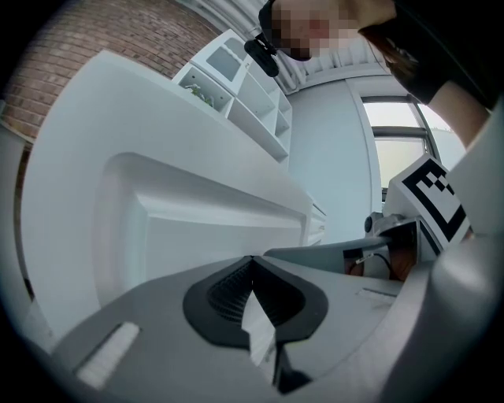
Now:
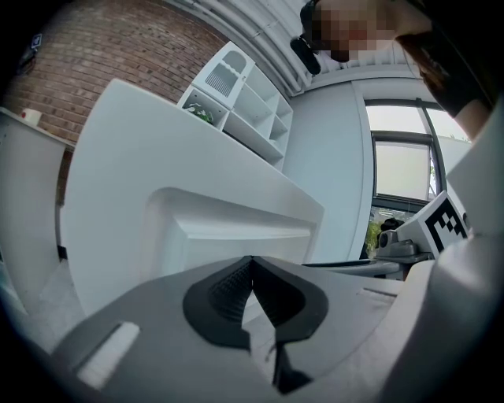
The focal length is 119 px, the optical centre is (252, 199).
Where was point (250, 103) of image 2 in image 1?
[253, 94]
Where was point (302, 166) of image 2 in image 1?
[305, 165]
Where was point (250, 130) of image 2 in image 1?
[255, 122]
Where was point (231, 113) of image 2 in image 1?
[236, 101]
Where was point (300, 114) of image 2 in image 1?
[298, 112]
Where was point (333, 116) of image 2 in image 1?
[333, 113]
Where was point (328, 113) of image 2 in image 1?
[327, 110]
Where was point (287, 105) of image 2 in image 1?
[286, 102]
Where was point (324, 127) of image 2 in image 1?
[325, 124]
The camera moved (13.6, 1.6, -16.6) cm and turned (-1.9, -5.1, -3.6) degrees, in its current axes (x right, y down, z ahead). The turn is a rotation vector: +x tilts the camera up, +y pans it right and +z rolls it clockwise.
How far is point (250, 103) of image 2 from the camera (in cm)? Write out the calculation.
Match in image 1: (253, 94)
Lens distortion: too large to triangulate
Estimated depth ≈ 90.8 cm
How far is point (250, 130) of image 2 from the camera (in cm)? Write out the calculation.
Match in image 1: (255, 122)
Lens distortion: too large to triangulate
Estimated depth ≈ 86.0 cm
